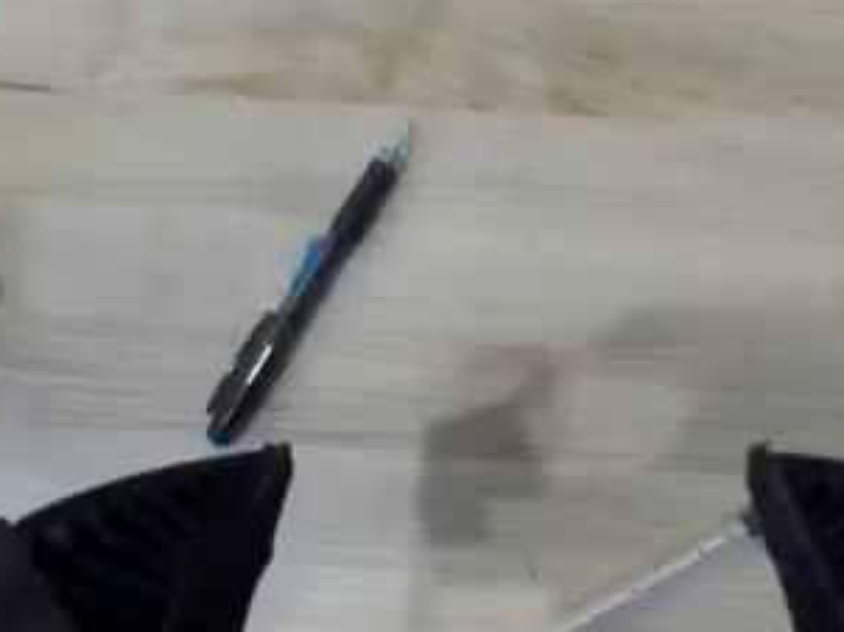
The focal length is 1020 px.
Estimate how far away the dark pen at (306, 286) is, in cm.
39.8
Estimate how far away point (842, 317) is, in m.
0.395
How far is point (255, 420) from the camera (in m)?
0.405
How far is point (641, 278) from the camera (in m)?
0.399
